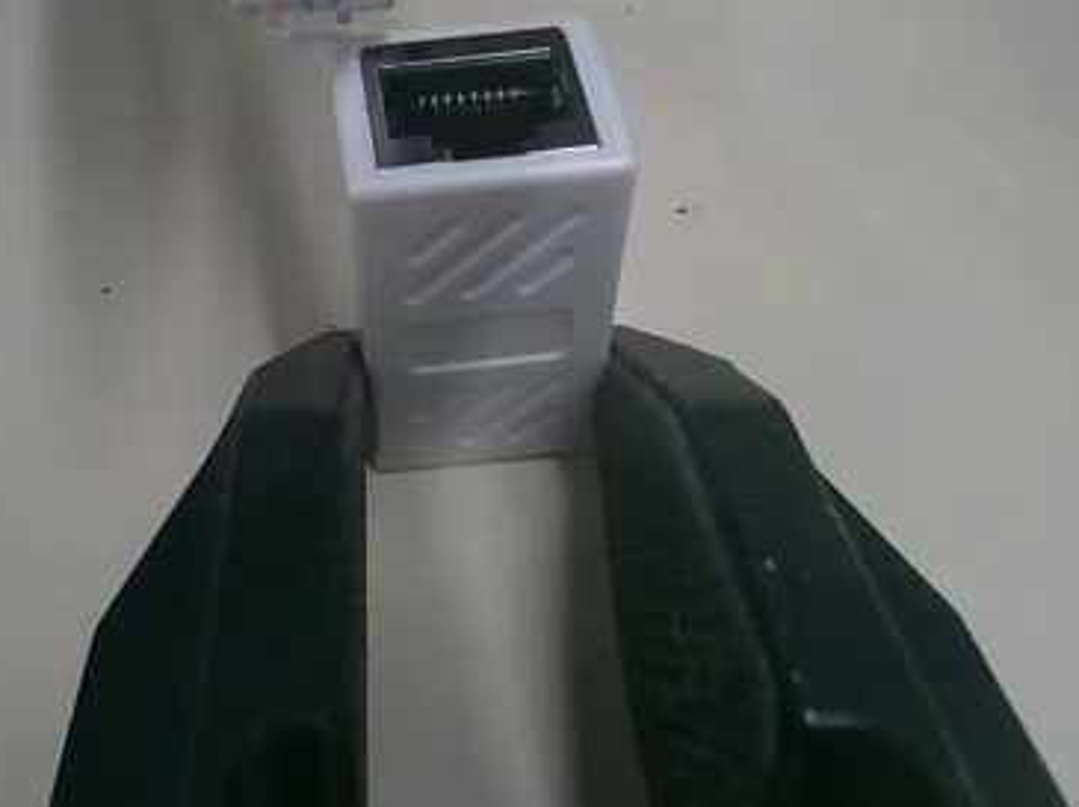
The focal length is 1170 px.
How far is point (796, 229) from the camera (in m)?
0.120
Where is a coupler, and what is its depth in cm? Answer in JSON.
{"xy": [486, 232], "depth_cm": 8.4}
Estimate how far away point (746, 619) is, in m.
0.062
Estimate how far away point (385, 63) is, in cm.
8.8
